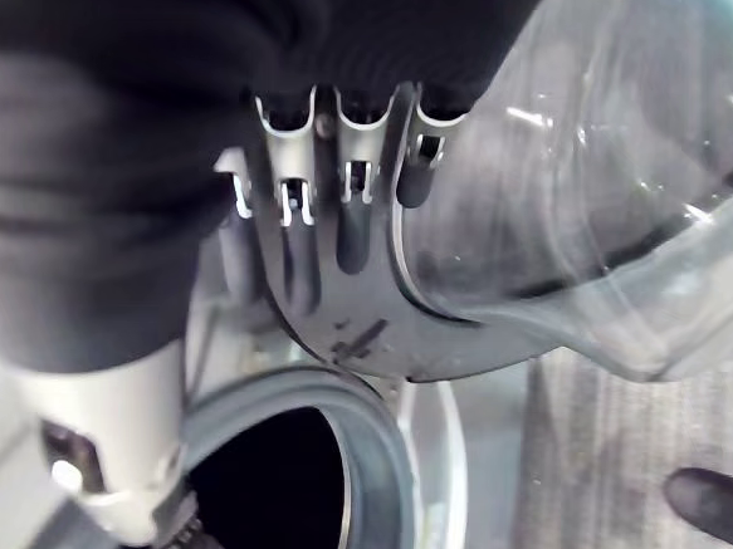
please estimate depth for the spot at x=170, y=466
A. 0.042 metres B. 0.020 metres C. 0.089 metres
Answer: C. 0.089 metres
Please identify which of the spot at x=74, y=156 and the spot at x=131, y=503 is nearest the camera.
A. the spot at x=131, y=503 B. the spot at x=74, y=156
Answer: B. the spot at x=74, y=156
What depth does the camera see the spot at x=265, y=92 at?
A. 0.066 metres B. 0.041 metres C. 0.107 metres
Answer: A. 0.066 metres
Measure the straight-line distance from the spot at x=265, y=92 to the spot at x=131, y=503.
A. 0.170 metres B. 0.051 metres C. 0.093 metres D. 0.028 metres
Answer: C. 0.093 metres
